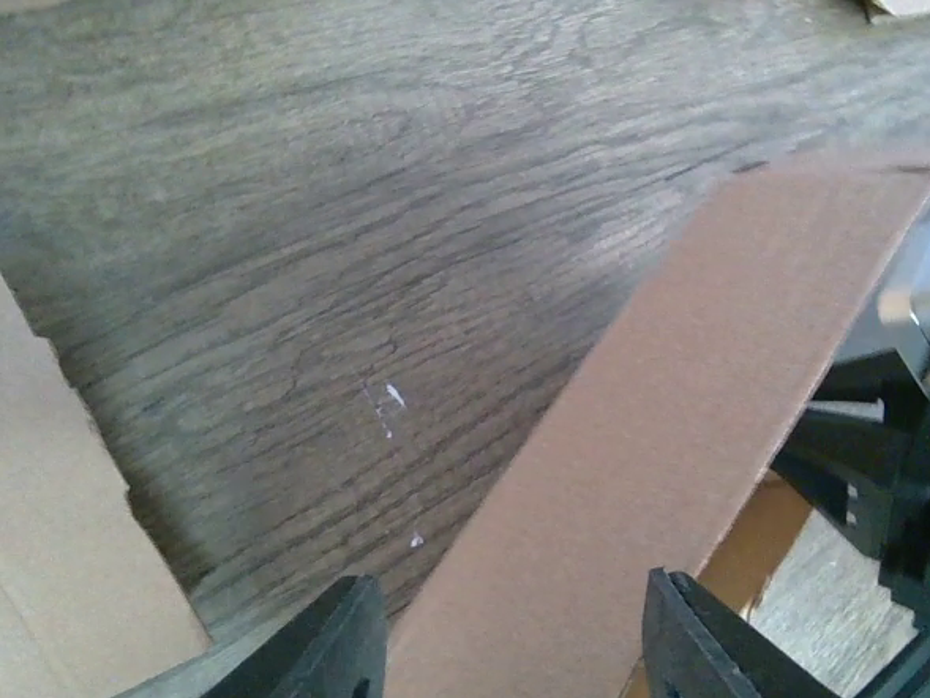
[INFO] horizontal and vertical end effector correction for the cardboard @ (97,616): 14cm left, 9cm down.
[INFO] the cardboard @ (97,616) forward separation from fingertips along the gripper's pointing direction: 9cm.
